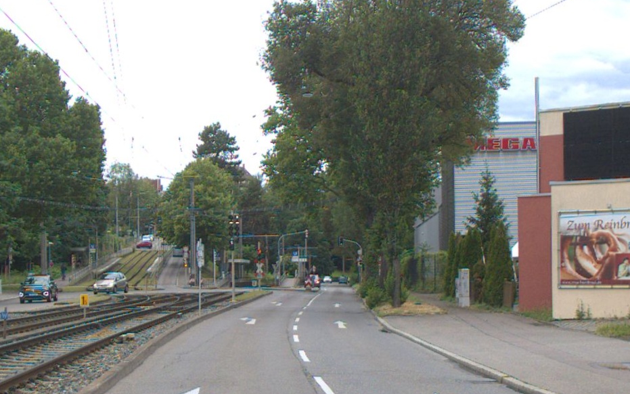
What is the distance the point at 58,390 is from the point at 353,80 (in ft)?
105

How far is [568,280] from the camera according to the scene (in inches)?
1308

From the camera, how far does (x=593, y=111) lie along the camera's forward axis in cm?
4001

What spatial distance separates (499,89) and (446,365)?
29878 millimetres

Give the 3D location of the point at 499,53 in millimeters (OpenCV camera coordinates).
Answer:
(7770, -5794, 47756)

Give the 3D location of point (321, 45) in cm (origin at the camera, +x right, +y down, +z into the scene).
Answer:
(24, -617, 4765)

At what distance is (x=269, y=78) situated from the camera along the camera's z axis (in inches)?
1910

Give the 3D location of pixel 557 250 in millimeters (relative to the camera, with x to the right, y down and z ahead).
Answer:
(7253, 1544, 33480)

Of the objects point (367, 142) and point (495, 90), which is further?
point (495, 90)

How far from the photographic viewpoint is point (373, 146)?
145ft

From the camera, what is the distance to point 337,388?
14.6m

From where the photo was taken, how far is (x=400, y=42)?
43.4m

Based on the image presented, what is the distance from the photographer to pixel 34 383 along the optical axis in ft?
48.7

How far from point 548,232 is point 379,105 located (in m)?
8.75

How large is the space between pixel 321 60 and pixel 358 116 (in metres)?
6.36

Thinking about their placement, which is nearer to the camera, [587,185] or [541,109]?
[587,185]

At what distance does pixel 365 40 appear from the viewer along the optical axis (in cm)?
4349

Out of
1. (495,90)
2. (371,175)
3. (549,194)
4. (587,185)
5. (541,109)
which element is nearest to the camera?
(587,185)

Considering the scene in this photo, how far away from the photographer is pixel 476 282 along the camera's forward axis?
160ft

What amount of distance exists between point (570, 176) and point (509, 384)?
2430cm

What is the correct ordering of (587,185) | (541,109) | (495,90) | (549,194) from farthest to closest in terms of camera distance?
(495,90) > (541,109) > (549,194) > (587,185)

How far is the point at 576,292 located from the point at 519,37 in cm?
2015
